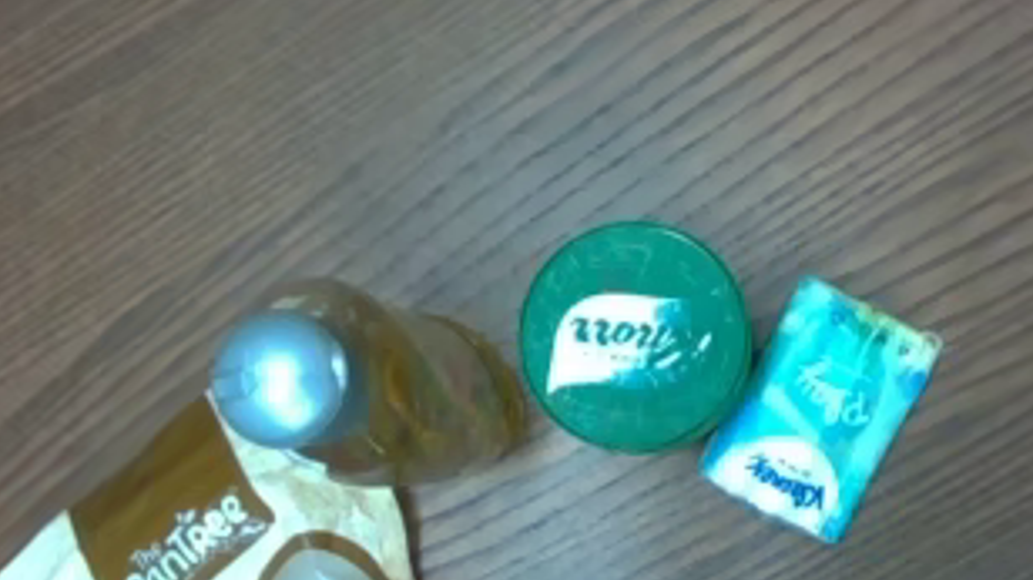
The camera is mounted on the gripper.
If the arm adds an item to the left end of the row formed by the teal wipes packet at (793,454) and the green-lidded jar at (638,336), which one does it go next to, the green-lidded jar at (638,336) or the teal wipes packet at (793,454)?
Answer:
the green-lidded jar
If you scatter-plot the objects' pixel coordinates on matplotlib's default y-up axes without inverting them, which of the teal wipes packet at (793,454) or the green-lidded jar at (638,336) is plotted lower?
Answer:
the green-lidded jar
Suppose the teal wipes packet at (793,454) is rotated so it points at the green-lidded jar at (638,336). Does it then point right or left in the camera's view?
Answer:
left
